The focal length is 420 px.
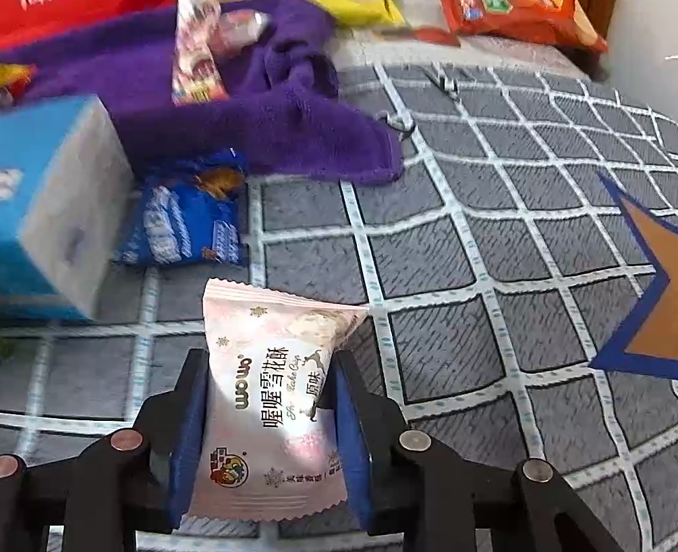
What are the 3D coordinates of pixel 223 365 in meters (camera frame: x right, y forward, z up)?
(-0.029, 0.104, -0.024)

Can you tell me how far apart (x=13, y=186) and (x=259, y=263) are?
0.319 ft

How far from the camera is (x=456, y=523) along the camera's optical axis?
5.9 centimetres

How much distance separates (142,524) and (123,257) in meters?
0.119

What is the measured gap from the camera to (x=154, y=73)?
25.7 cm

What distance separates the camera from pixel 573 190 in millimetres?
195

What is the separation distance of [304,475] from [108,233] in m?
0.129

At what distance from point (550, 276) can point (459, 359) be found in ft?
0.193

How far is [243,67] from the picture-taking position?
251 millimetres

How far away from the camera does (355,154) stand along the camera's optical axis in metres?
0.187

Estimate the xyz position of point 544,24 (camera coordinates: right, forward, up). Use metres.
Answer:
(0.225, 0.335, 0.250)

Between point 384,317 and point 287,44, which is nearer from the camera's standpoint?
point 384,317

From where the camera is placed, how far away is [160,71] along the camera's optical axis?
0.260 metres

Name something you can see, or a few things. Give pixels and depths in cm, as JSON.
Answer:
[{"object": "blue cookie packet", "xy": [189, 215], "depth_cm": 15.3}, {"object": "pale pink snowflake-crisp packet", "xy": [273, 405], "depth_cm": 9.8}]

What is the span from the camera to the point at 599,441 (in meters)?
0.115

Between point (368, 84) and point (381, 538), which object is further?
point (368, 84)

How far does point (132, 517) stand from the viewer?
2.32 inches

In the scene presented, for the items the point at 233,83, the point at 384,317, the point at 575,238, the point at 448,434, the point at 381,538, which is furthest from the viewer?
the point at 233,83
